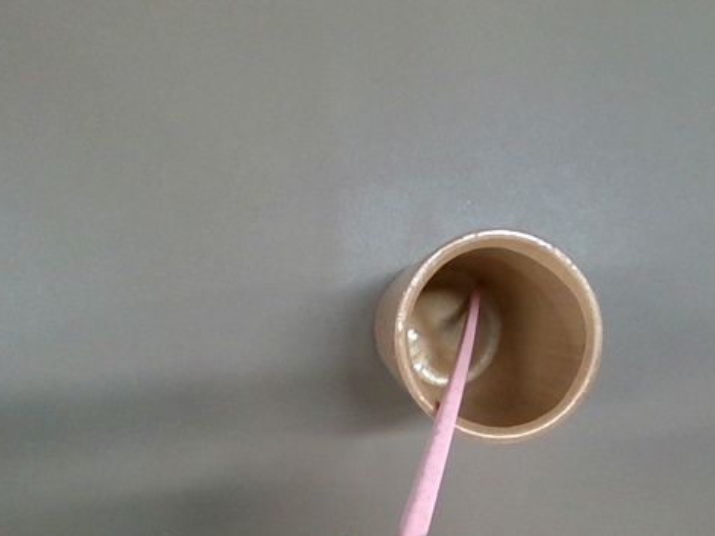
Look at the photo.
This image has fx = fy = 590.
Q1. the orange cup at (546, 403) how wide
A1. 7.8 centimetres.

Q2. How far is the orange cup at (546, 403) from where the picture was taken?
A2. 23.8 centimetres.

